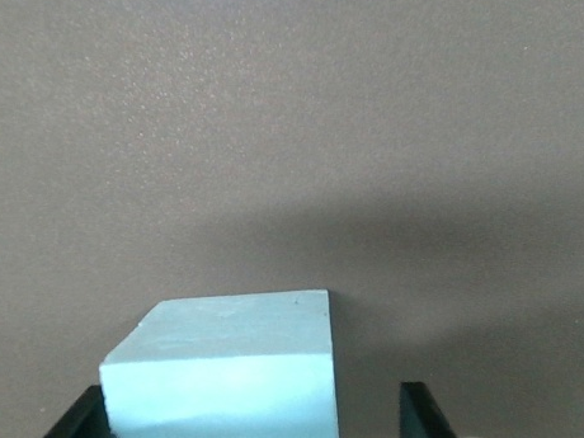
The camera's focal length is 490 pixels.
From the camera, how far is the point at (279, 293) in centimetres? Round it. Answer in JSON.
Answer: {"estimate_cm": 18}
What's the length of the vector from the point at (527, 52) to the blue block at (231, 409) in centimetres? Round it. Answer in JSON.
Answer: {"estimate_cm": 15}
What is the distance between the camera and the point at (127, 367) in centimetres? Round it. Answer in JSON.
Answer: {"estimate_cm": 12}
